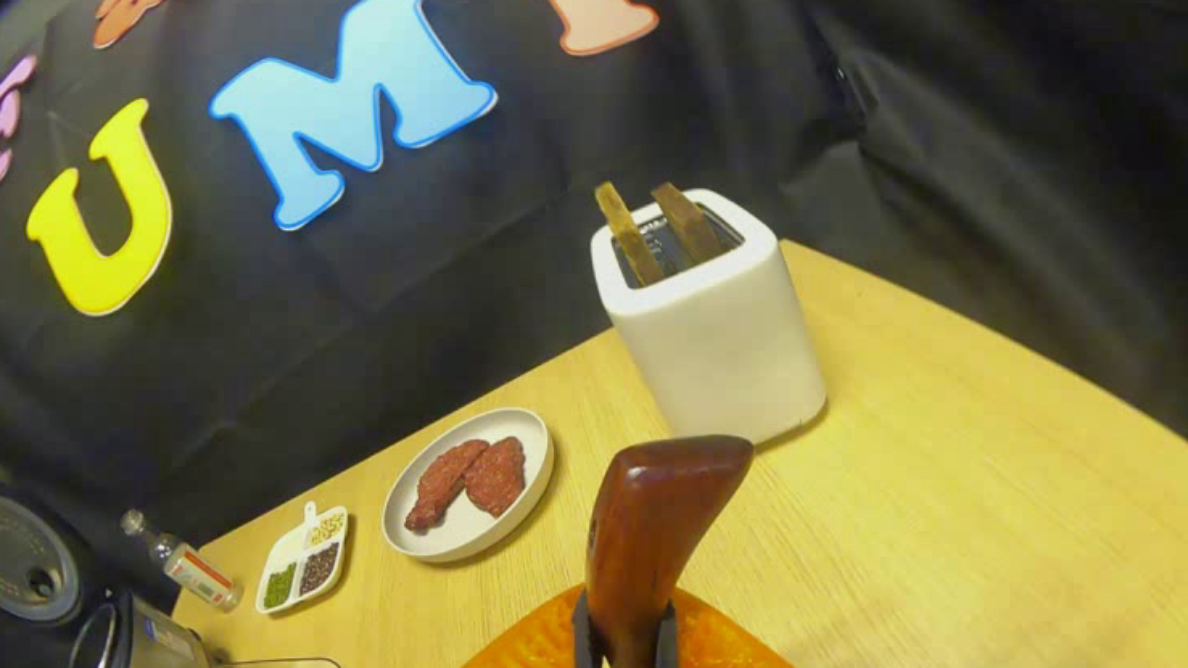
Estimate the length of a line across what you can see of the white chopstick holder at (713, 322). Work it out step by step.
Actual size ~ 11.4 cm
Opposite edges: (622, 337), (790, 277)
Size in the image = sqrt((790 - 622)**2 + (337 - 277)**2) = 178 px
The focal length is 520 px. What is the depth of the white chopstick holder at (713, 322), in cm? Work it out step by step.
Distance from the camera = focal length * actual size / size in the image = 520 * 11.4 / 178 = 33.3 cm
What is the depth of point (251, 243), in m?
0.592
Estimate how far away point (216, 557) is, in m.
0.626
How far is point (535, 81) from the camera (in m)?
0.616
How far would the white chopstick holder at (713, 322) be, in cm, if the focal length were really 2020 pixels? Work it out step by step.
Distance from the camera = focal length * actual size / size in the image = 2020 * 11.4 / 178 = 129.4 cm
